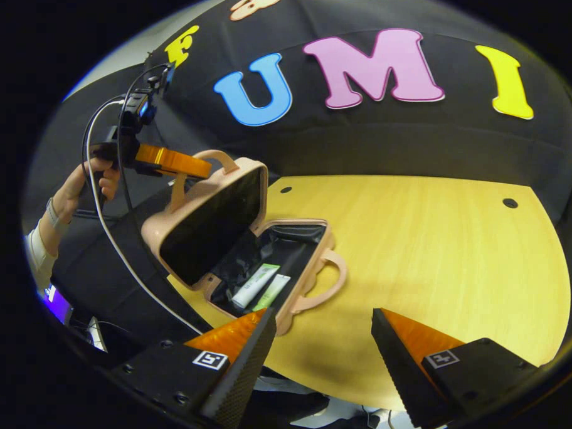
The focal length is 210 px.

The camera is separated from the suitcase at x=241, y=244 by 20.4 in.
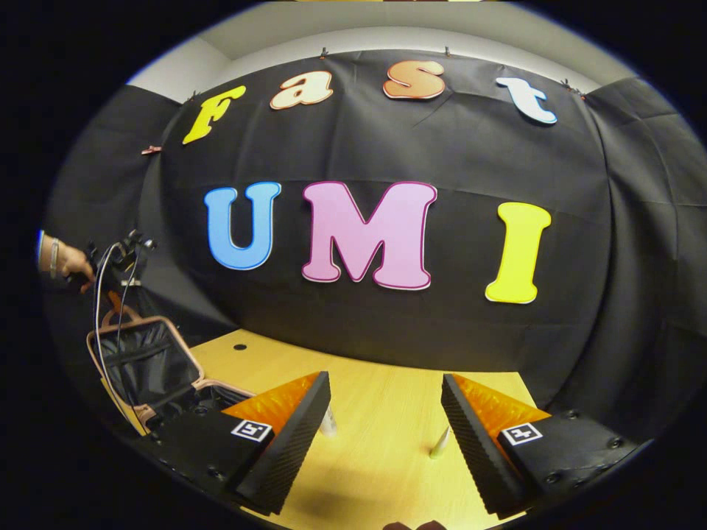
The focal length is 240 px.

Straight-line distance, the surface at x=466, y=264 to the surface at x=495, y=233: 4.7 in.
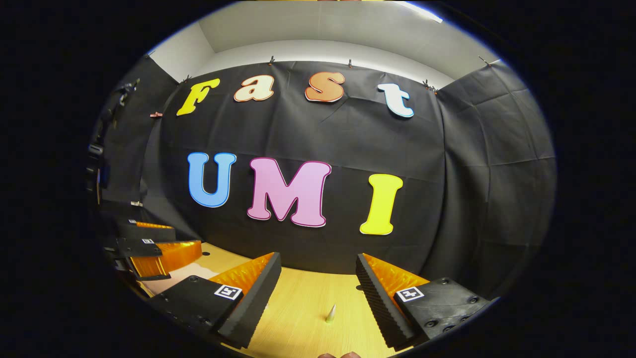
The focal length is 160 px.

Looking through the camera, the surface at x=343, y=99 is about 26.1 in away.
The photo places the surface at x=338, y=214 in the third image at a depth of 25.2 in.
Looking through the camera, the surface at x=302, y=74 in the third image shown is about 26.9 in away.
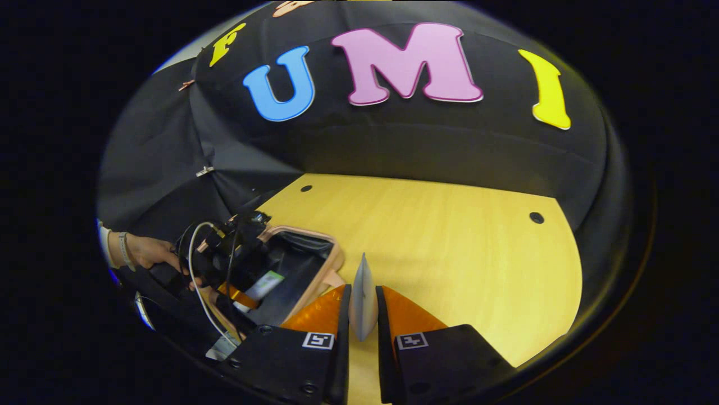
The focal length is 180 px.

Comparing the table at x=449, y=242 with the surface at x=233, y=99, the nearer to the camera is the table at x=449, y=242.
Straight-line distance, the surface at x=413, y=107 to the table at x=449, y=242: 15.7 in.
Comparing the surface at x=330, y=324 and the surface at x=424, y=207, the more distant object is the surface at x=424, y=207.
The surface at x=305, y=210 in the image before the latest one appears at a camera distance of 25.4 in.
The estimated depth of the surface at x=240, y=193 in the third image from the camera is 26.1 in.
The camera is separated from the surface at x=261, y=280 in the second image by 28.5 in.
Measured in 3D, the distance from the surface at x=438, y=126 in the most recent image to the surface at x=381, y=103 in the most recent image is 6.8 in.
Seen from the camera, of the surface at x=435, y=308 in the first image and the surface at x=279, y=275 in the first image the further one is the surface at x=279, y=275 in the first image.
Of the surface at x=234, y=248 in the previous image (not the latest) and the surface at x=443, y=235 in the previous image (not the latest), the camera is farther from the surface at x=234, y=248 in the previous image (not the latest).
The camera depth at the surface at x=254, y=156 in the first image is 35.6 in.
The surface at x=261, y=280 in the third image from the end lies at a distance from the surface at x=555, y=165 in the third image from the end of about 39.0 in.
